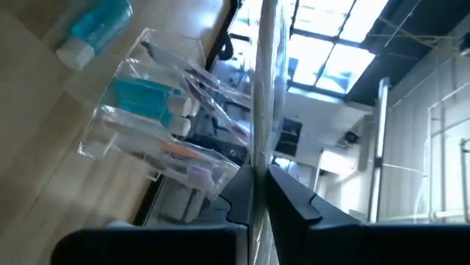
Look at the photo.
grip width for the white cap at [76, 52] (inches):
1.1
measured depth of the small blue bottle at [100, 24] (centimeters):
23.0
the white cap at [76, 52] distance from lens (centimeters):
20.9
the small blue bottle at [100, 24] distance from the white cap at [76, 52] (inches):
1.6
